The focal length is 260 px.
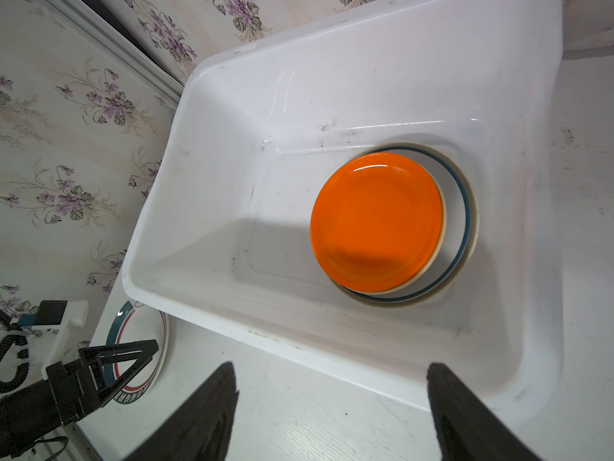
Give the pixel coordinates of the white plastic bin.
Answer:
(210, 303)

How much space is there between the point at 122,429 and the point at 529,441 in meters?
0.60

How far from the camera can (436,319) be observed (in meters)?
0.28

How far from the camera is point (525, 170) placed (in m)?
0.16

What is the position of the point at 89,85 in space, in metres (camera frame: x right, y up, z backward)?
(-0.457, 0.287, -0.582)

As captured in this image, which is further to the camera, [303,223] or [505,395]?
[303,223]

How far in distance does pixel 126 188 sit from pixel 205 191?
1.285 feet

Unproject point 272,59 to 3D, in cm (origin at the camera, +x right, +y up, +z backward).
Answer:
(-4.2, 20.2, -33.0)

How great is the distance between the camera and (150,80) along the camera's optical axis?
0.66 metres

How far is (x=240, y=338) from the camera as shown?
0.737 feet

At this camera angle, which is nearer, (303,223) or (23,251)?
(303,223)

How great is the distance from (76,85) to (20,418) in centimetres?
55.9

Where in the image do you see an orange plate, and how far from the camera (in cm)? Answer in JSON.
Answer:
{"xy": [376, 221], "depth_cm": 29.0}

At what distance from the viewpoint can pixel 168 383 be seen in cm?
45.8

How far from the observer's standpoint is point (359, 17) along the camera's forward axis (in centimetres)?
26.4

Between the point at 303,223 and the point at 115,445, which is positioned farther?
the point at 115,445

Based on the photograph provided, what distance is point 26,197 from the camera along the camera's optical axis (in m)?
0.54

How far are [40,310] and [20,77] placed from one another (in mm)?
421

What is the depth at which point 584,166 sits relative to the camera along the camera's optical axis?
0.813 feet
